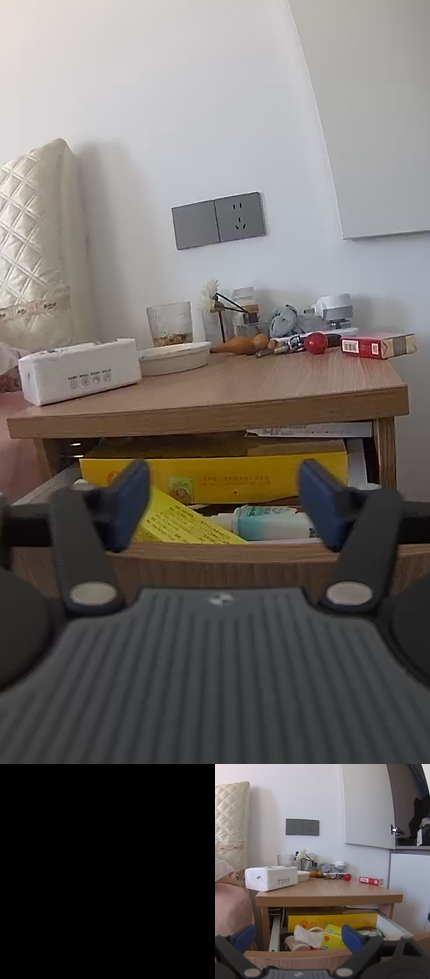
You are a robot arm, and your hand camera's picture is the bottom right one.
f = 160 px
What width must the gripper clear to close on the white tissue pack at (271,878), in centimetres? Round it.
6 cm

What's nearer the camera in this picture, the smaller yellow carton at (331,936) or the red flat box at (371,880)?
the smaller yellow carton

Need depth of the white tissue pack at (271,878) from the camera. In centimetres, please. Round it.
38 cm

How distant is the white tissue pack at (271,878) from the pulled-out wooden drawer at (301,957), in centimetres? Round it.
24 cm

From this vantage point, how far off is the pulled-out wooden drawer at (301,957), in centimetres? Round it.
17 cm

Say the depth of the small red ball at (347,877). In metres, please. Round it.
0.59 m

